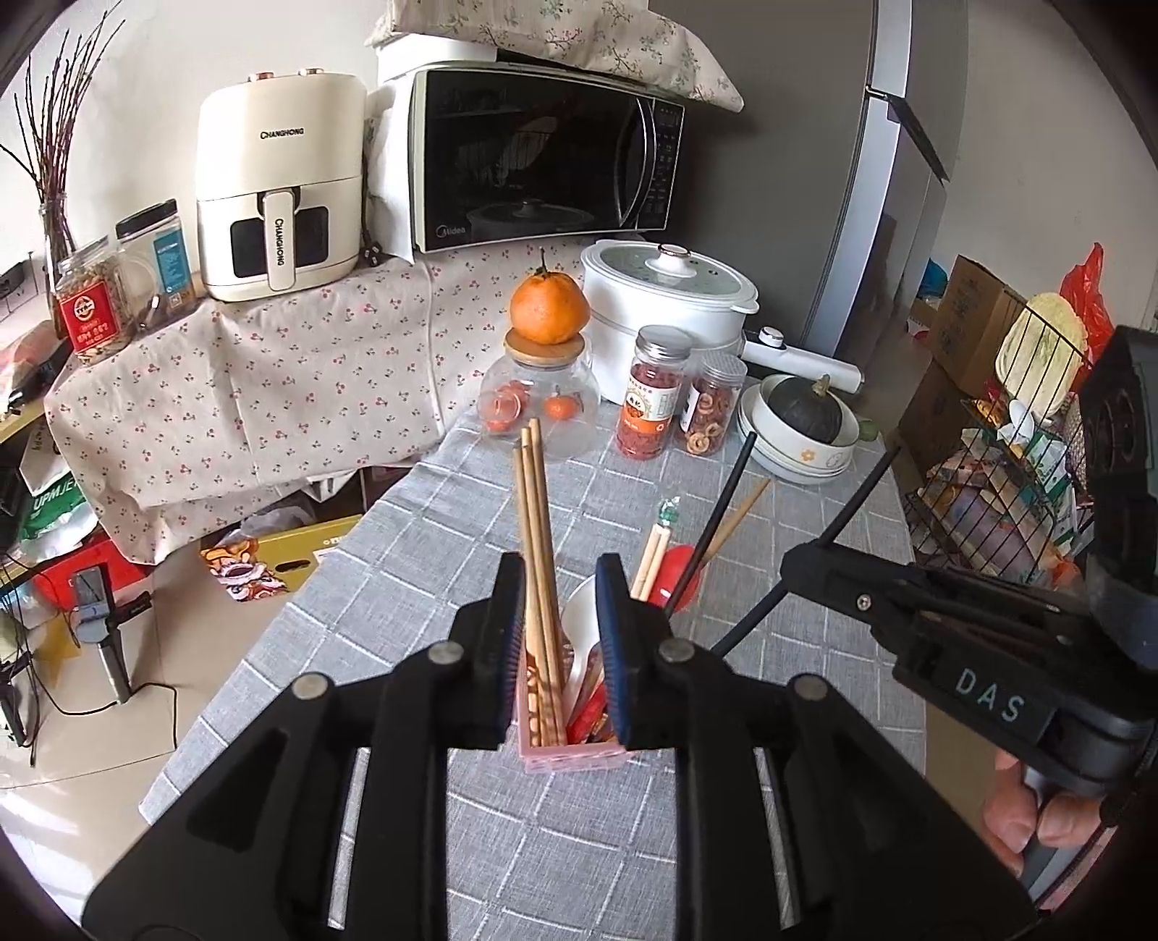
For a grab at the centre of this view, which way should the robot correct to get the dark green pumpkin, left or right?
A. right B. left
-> A.
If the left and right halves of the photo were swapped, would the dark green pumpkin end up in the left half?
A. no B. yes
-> B.
